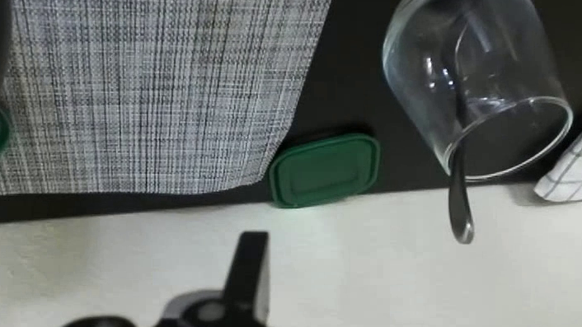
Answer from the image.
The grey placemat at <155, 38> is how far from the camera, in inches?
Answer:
13.3 inches.
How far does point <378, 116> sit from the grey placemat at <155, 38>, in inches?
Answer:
7.0 inches.
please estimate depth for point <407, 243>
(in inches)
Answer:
20.8 inches.
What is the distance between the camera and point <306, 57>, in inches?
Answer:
14.7 inches.
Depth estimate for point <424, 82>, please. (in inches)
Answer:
13.2 inches.
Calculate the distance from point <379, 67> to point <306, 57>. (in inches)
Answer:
2.2 inches.
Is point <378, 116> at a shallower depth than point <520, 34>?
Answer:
No.
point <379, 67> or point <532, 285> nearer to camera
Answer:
Point <379, 67>.
